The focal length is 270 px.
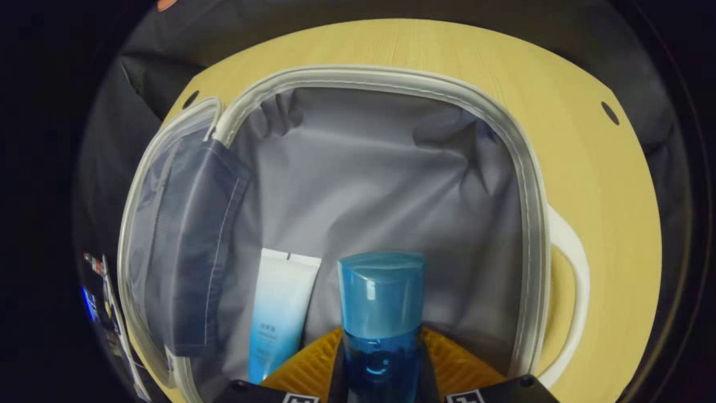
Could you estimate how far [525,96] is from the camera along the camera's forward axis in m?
0.268

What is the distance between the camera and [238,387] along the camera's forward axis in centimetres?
6.2

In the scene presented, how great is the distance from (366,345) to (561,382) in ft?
0.739

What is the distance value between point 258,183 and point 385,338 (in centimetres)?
18.1

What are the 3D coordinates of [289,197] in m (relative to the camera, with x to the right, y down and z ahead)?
(-0.056, -0.005, 0.214)

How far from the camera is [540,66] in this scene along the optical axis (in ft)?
0.967

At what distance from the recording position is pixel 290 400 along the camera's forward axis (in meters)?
0.059

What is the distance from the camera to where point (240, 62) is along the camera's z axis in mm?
375

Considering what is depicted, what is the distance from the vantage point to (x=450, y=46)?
1.049 ft

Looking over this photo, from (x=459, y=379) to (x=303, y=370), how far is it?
6.4 centimetres

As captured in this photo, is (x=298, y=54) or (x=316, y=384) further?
(x=298, y=54)

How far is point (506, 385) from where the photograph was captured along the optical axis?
56mm

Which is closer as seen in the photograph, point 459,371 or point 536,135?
point 459,371

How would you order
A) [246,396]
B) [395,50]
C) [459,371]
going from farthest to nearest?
[395,50] → [459,371] → [246,396]

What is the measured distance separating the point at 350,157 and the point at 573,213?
224 millimetres

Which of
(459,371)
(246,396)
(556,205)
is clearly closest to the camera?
(246,396)

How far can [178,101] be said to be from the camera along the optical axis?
0.373 metres

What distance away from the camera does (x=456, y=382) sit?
71 mm

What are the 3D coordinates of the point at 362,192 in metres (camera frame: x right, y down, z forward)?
(0.003, -0.008, 0.203)

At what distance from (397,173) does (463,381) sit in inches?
6.51

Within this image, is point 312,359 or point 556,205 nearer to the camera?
point 312,359

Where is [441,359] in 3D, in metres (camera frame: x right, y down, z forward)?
(0.036, 0.077, 0.092)

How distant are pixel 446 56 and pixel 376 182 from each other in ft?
0.878
